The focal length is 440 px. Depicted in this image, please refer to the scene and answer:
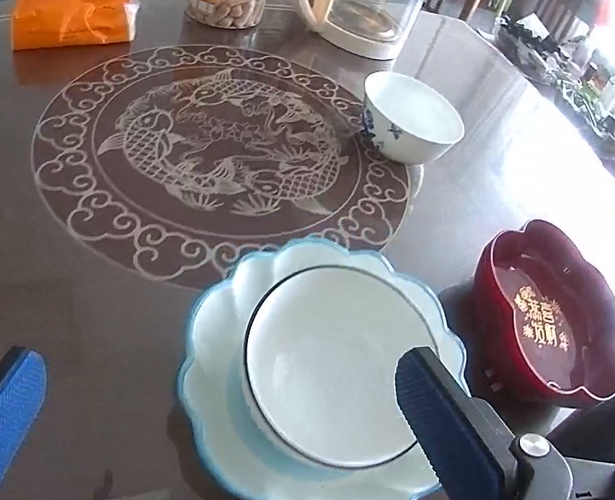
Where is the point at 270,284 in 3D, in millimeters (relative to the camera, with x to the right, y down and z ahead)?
(-23, 21, 271)

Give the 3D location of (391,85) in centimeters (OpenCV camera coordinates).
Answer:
(9.5, -17.4, 45.1)

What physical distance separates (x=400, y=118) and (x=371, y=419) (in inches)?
13.32

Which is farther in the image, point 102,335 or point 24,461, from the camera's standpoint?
point 102,335

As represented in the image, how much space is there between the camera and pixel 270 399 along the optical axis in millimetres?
214

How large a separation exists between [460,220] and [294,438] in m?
0.307

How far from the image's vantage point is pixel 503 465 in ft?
0.235

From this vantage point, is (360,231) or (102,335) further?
(360,231)

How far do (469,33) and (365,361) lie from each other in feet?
2.723

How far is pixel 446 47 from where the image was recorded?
28.19 inches

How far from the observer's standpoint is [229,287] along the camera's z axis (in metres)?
0.249

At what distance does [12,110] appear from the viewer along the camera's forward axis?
13.18 inches

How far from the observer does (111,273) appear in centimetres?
28.2

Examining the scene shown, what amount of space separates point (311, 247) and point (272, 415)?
0.116 m

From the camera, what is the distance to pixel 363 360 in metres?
0.248

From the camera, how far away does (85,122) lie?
0.354 metres

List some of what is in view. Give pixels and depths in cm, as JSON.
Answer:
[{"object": "red flower-shaped dish", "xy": [547, 315], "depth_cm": 36.7}, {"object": "pale blue scalloped plate", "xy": [212, 351], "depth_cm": 22.5}]

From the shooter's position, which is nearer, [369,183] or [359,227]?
[359,227]
